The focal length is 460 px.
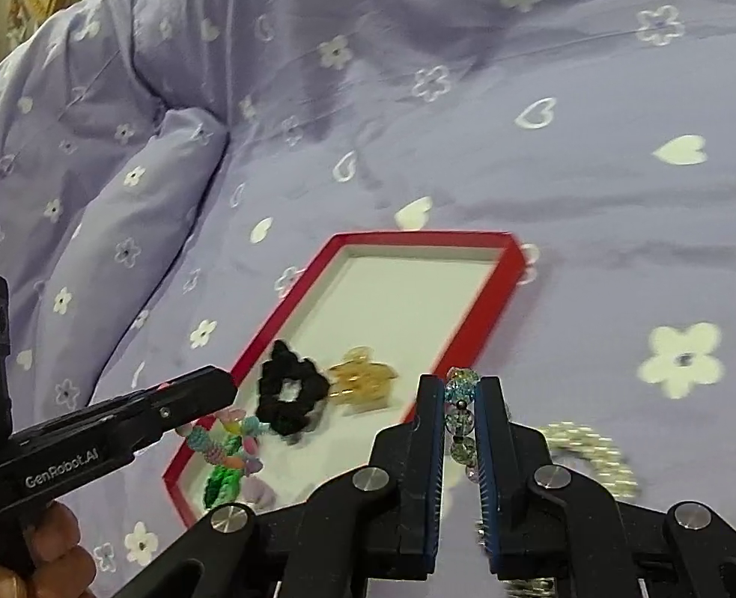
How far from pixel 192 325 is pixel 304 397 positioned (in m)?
0.294

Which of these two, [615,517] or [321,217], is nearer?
[615,517]

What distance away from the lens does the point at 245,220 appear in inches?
25.34

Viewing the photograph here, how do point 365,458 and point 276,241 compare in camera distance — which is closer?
point 365,458

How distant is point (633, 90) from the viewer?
0.966 feet

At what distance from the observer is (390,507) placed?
7.6 centimetres

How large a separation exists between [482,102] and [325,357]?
28.2 cm

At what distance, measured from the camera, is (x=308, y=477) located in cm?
29.8

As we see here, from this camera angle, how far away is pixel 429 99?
45.8cm

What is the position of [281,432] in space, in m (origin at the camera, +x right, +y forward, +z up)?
(-0.067, 0.330, -0.098)

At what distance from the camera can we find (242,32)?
1.911 feet

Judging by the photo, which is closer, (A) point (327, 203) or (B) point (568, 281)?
(B) point (568, 281)

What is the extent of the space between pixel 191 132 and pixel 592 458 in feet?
2.655

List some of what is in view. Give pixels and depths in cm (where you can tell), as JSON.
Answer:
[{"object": "purple bedspread", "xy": [594, 57], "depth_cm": 33.5}, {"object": "pastel crystal bead bracelet", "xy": [459, 413]}]

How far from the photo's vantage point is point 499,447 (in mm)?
86

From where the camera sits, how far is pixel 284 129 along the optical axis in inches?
24.89

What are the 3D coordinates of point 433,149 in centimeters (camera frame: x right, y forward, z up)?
(6.3, 43.8, 14.9)

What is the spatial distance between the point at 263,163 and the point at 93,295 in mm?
352
